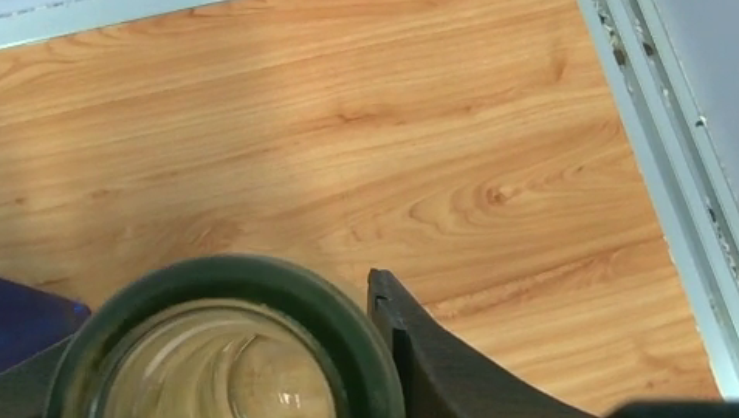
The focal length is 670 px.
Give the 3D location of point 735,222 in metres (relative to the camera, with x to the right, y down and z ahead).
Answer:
(0.218, 0.008, 0.422)

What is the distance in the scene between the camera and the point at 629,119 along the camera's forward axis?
409 millimetres

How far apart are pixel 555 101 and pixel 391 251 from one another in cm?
12.9

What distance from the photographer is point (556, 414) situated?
7.3 centimetres

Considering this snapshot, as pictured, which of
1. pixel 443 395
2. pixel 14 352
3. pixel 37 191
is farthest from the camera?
pixel 37 191

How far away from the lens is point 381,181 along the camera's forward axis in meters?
0.369

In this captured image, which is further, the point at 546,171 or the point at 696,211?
the point at 696,211

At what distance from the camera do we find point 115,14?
389 mm

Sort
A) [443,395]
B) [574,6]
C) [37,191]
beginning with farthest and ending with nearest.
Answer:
[574,6], [37,191], [443,395]

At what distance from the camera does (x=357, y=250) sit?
1.178 feet

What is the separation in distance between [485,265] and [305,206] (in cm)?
10.1

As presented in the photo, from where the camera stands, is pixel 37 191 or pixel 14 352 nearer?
pixel 14 352

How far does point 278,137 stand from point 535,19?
0.550 ft

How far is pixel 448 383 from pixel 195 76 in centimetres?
32.5

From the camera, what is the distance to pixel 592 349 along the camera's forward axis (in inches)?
14.09

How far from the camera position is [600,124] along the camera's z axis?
389 millimetres

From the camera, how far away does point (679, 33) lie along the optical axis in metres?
0.434

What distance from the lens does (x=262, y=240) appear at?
35.6 centimetres

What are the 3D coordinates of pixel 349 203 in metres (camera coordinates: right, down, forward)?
(-0.012, -0.003, 0.365)

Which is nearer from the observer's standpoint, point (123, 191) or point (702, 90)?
point (123, 191)

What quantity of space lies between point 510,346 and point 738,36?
215 mm

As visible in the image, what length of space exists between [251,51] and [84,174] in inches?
4.65

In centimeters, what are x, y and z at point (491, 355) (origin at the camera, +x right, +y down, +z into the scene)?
(6.2, 7.5, 35.2)
